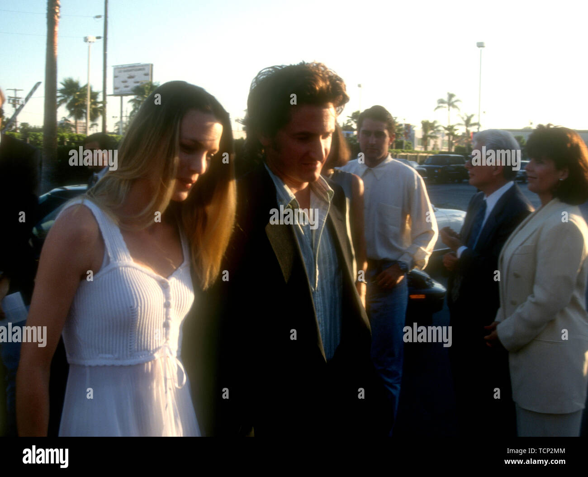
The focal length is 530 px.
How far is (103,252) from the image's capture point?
57.9 inches

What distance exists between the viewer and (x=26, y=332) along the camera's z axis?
4.67ft

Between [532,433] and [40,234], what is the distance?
409 cm

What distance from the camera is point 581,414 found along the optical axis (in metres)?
2.57

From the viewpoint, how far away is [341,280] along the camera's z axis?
2018mm

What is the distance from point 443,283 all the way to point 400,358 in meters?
4.39

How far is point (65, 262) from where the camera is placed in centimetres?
138

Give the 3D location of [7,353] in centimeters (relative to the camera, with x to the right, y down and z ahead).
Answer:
(-130, 52, 240)

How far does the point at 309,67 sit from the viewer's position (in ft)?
6.34

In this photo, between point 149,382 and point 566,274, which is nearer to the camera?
point 149,382

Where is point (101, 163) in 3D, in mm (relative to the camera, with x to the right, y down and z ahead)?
(-2073, -809, 5668)

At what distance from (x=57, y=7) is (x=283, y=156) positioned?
34.0 ft

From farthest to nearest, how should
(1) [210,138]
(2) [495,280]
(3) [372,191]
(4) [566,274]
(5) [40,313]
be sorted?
(3) [372,191], (2) [495,280], (4) [566,274], (1) [210,138], (5) [40,313]

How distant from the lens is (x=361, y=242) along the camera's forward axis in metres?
2.59

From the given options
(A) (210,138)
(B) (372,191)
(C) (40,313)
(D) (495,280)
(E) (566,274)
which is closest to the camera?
(C) (40,313)

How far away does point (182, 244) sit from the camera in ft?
5.82

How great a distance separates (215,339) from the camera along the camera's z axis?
70.2 inches

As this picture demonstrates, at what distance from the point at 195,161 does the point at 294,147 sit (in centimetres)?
43

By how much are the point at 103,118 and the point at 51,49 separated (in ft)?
12.7

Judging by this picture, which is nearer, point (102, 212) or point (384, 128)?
point (102, 212)

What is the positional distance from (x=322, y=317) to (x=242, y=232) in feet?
1.41

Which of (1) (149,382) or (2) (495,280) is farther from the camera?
(2) (495,280)
